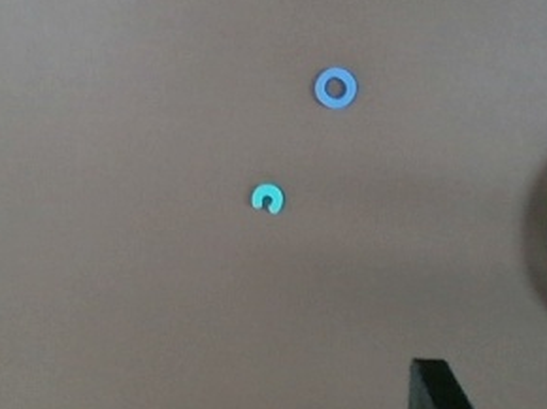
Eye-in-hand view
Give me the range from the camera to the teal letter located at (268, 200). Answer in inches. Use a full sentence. The distance between the lens and the teal letter located at (268, 200) is 23.8 inches.
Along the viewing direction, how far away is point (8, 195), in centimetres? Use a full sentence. Looking through the camera, point (8, 195) is about 59.0 centimetres away.
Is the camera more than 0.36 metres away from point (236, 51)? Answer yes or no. Yes.
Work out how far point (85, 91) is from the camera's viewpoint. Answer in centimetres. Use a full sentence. The estimated depth of point (85, 91) from the camera is 58.1 centimetres.
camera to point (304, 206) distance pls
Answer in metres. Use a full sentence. Along the camera's viewing axis, point (304, 206) is 0.615 metres out.
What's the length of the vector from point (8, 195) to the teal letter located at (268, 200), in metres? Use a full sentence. The 3D distance between point (8, 195) and the teal letter located at (268, 200) comes to 0.212 metres.
